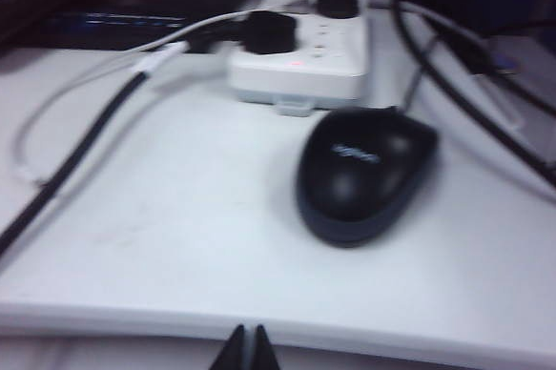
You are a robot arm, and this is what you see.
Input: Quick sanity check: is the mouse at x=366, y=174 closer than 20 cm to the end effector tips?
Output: Yep.
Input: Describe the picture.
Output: A slightly blurry view of a white table with a black wired mouse, a white power strip holding black plugs, and several cables, with dark gripper tips at the bottom edge.
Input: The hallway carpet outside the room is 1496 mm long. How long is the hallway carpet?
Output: The hallway carpet is 1496 mm long.
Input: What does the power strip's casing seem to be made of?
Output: The power strip's casing seems to be made of plastic.
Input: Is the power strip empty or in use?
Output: The power strip is in use, with black plugs in it.
